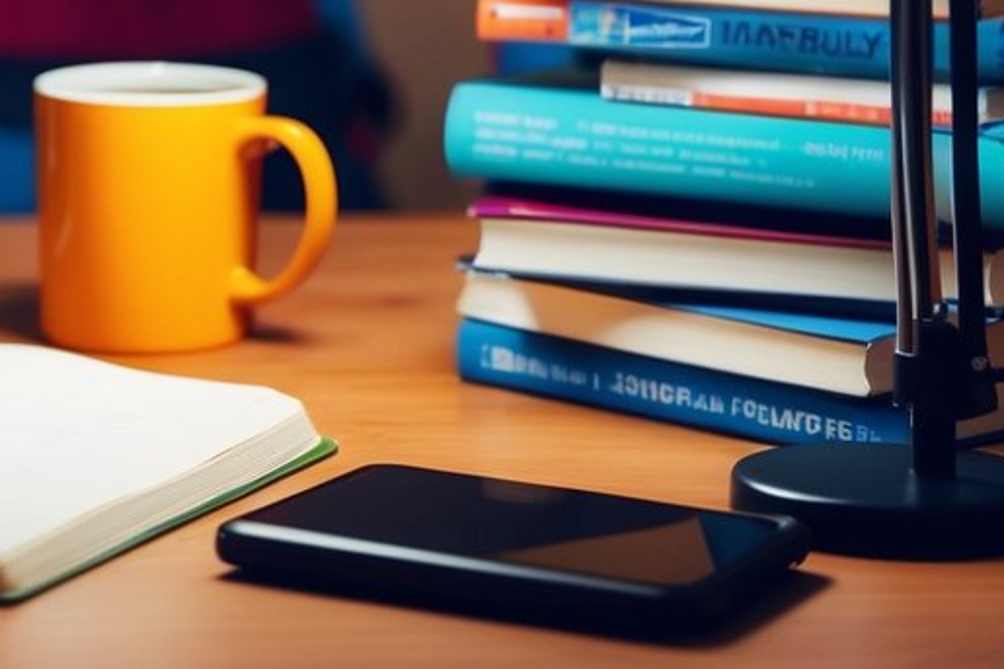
From the camera, how far is the smartphone seen at (513, 550)? (in inches) Reply in plain English.
The camera is 41.2 inches from the smartphone seen at (513, 550).
Range to the blue book seen at (776, 149)? (in inches) Reply in plain English.
That's 46.9 inches.
How far would I have to move to get from the blue book seen at (776, 149) to the smartphone seen at (513, 550) in a straight line? (in inches) Reply in plain English.
Around 7.8 inches, point to point.
How far would I have to move to get from the point at (712, 108) to the point at (850, 373) in a straight line? (in inches) Reply in plain English.
Close to 3.8 inches.
Find the depth of the point at (667, 100). (in inches) Reply in plain English.
Looks like 48.1 inches.
Report the depth value at the point at (850, 373). (in inches) Reply in plain English.
I'd say 45.9 inches.
